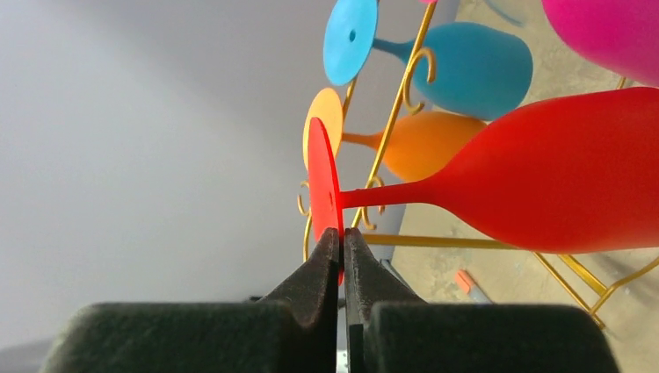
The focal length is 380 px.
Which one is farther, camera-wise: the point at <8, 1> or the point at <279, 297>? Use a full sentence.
Between the point at <8, 1> and the point at <279, 297>, the one lying at greater depth is the point at <8, 1>.
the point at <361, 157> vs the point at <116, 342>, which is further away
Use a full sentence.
Comparing the point at <361, 157> with the point at <116, 342>, the object at greater depth is the point at <361, 157>.
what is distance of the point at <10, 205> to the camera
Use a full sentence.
As far as I can tell, the point at <10, 205> is 670 mm from the camera.
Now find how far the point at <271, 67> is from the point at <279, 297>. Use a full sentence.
The 3D distance between the point at <279, 297> and the point at <271, 67> comes to 683 mm.
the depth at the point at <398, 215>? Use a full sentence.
The camera depth at the point at <398, 215> is 874 mm.
